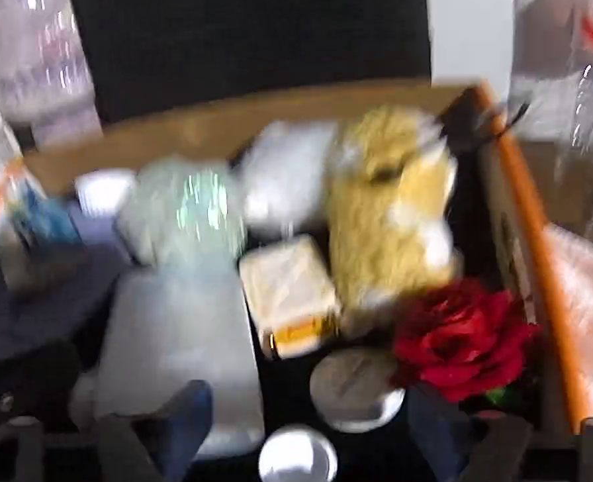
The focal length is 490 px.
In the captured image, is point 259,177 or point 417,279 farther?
point 259,177

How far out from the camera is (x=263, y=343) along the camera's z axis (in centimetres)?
21.6

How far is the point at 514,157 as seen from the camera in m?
0.207

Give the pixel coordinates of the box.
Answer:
(543, 221)

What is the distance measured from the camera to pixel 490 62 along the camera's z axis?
39.1 cm

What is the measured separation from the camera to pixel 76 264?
0.234 m

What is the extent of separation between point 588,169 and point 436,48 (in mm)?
171

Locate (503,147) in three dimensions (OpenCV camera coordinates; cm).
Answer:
(9.6, -4.5, 21.3)

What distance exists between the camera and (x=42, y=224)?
241 millimetres

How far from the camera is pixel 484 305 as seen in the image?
17.2cm

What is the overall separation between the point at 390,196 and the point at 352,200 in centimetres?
1.8

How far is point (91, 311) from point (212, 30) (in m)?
0.208

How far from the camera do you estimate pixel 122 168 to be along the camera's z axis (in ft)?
1.055

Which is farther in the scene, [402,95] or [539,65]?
[539,65]

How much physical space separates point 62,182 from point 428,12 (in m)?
0.277

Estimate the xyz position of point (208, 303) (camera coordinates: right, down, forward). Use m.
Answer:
(-0.038, 0.027, 0.211)

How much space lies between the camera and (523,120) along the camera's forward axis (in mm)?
414

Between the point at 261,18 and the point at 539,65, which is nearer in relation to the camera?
the point at 261,18
